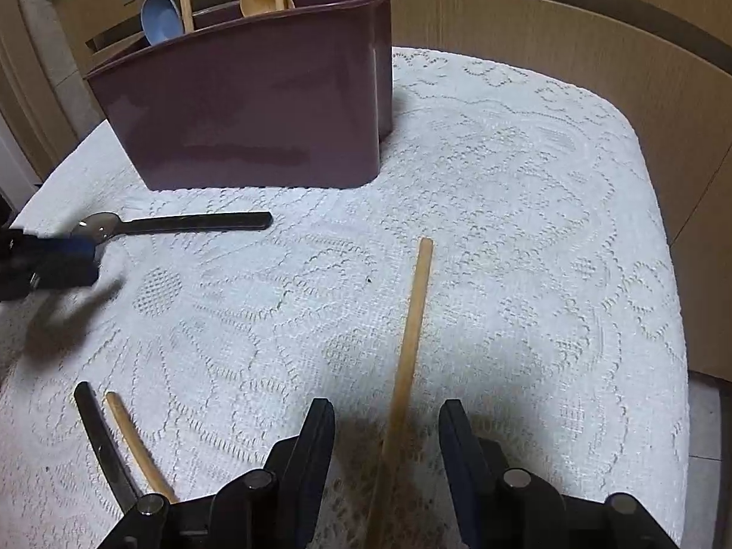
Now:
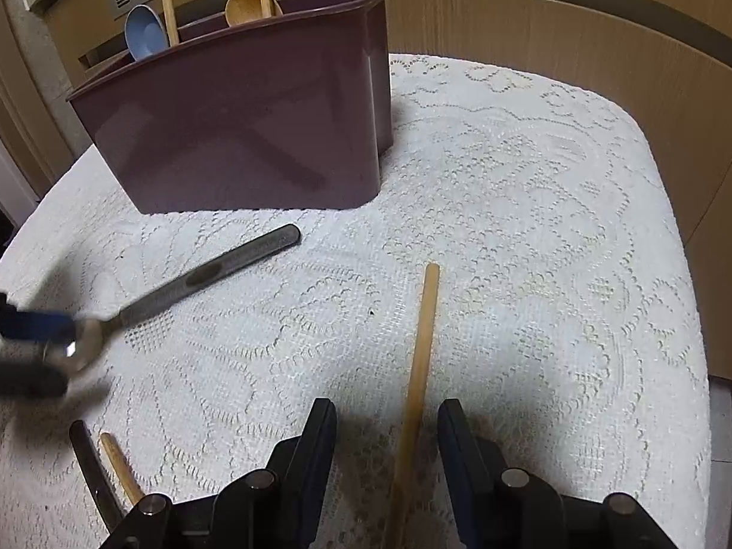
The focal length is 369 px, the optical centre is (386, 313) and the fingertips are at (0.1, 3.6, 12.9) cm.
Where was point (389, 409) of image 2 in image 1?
[383, 367]
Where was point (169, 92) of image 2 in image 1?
[184, 74]
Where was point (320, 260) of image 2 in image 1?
[322, 233]
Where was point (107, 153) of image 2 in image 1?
[119, 130]
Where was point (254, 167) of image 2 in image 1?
[262, 149]
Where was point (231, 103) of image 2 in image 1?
[243, 88]
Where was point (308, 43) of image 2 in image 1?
[318, 35]
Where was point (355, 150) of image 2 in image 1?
[359, 135]
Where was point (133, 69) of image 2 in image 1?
[151, 52]
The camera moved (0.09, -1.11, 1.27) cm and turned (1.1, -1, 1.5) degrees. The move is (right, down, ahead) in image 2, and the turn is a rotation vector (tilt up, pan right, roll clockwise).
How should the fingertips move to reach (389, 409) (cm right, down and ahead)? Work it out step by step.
Same point in image 1: (383, 367)
Lens distortion: small
Corrected for the turn = (383, 367) rotated by (-1.1, 1, -1.5) degrees = (391, 374)
Shift in y = 374 - 409 = -35 px
Pixels from centre = 374 - 313 = 61 px
Depth = (focal length × move down - pixels from centre × move ahead) / shift = (369 × (-1.11) - 61 × 1.27) / (-35) = (-409.59 - 77.47) / (-35) = -487.06 / (-35) = 13.9 cm
Right of the camera = (x - centre x) × depth / focal length = (389 - 386) × 13.9 / 369 = 0.1 cm
Down from the camera = (y - centre y) × depth / focal length = (409 - 313) × 13.9 / 369 = 3.6 cm
Offset = (right, down, depth) - fingertips = (0.1, 3.6, 13.9) - (0.1, 3.6, 12.9) = (0.0, 0.0, 1.0) cm
Between the fingers? maybe
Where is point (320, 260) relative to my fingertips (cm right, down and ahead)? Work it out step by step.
Same point in image 1: (322, 233)
Lens distortion: small
Corrected for the turn = (322, 233) rotated by (-1.1, 1, -1.5) degrees = (327, 242)
Shift in y = 242 - 260 = -18 px
Pixels from centre = 242 - 313 = -71 px
Depth = (focal length × move down - pixels from centre × move ahead) / shift = (369 × (-1.11) - (-71) × 1.27) / (-18) = (-409.59 - (-90.17)) / (-18) = -319.42 / (-18) = 17.7 cm
Right of the camera = (x - centre x) × depth / focal length = (320 - 386) × 17.7 / 369 = -3.2 cm
Down from the camera = (y - centre y) × depth / focal length = (260 - 313) × 17.7 / 369 = -2.5 cm
Offset = (right, down, depth) - fingertips = (-3.2, -2.5, 17.7) - (0.1, 3.6, 12.9) = (-3.3, -6.1, 4.8) cm
Between the fingers? no
